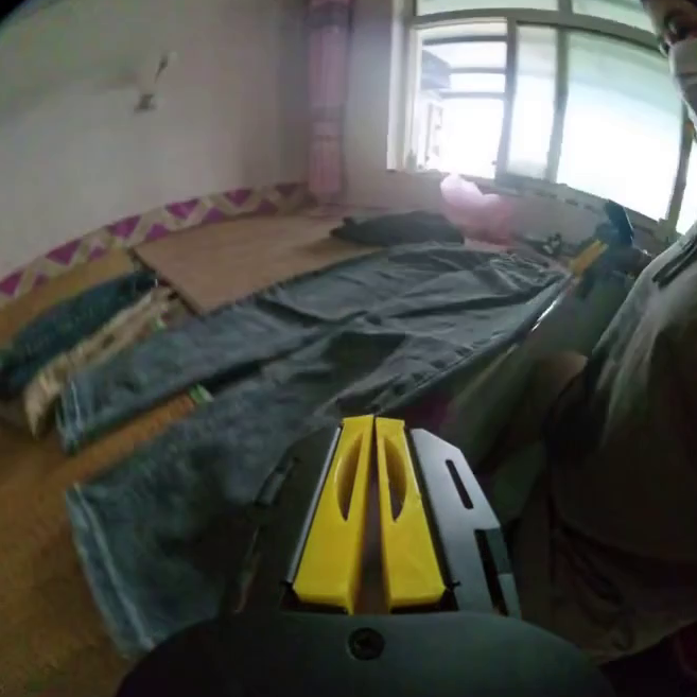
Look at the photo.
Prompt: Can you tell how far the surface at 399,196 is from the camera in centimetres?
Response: 198.6 cm

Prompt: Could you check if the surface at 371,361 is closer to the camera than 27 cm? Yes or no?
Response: no

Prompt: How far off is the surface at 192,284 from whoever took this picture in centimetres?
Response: 76.0 cm

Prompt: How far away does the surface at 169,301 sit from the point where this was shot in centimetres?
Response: 61.7 cm

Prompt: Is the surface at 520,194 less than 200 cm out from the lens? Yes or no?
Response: yes

